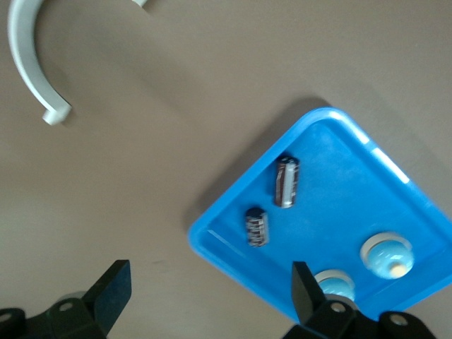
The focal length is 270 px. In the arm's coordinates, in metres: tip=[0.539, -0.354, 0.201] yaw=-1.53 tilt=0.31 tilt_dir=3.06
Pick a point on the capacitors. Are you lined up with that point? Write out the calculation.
Capacitors: pixel (256, 227)
Going straight down, the gripper lands at: (226, 158)
Error right in the picture ≈ 0.039 m
Error up in the picture ≈ -0.087 m
Picture right, in the arm's axes = (cos(yaw), sin(yaw)) = (cos(-1.53), sin(-1.53)) = (0.041, -0.999)
Picture up, in the arm's axes = (-sin(yaw), cos(yaw)) = (0.999, 0.041)
Move = error right × picture right + error up × picture up = 0.039 × (0.041, -0.999) + (-0.087) × (0.999, 0.041) = (-0.085, -0.043) m
Target = tip + move = (0.539, -0.354) + (-0.085, -0.043) = (0.454, -0.397) m
Length of the move = √((-0.085)² + (-0.043)²) = 0.095 m
Lined up (within 0.02 m)? 0.095 ≥ 0.02, so no
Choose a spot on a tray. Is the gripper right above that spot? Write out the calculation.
Tray: pixel (332, 212)
Going straight down, the gripper lands at: (226, 158)
Error right in the picture ≈ 0.148 m
Error up in the picture ≈ -0.079 m
Picture right, in the arm's axes = (cos(yaw), sin(yaw)) = (cos(-1.53), sin(-1.53)) = (0.041, -0.999)
Picture up, in the arm's axes = (-sin(yaw), cos(yaw)) = (0.999, 0.041)
Move = error right × picture right + error up × picture up = 0.148 × (0.041, -0.999) + (-0.079) × (0.999, 0.041) = (-0.073, -0.151) m
Target = tip + move = (0.539, -0.354) + (-0.073, -0.151) = (0.466, -0.505) m
Length of the move = √((-0.073)² + (-0.151)²) = 0.168 m
Lined up (within 0.02 m)? 0.168 ≥ 0.02, so no
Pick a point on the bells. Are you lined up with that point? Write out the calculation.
Bells: pixel (386, 256)
Going straight down, the gripper lands at: (226, 158)
Error right in the picture ≈ 0.217 m
Error up in the picture ≈ -0.131 m
Picture right, in the arm's axes = (cos(yaw), sin(yaw)) = (cos(-1.53), sin(-1.53)) = (0.041, -0.999)
Picture up, in the arm's axes = (-sin(yaw), cos(yaw)) = (0.999, 0.041)
Move = error right × picture right + error up × picture up = 0.217 × (0.041, -0.999) + (-0.131) × (0.999, 0.041) = (-0.122, -0.222) m
Target = tip + move = (0.539, -0.354) + (-0.122, -0.222) = (0.417, -0.576) m
Length of the move = √((-0.122)² + (-0.222)²) = 0.253 m
Lined up (within 0.02 m)? 0.253 ≥ 0.02, so no
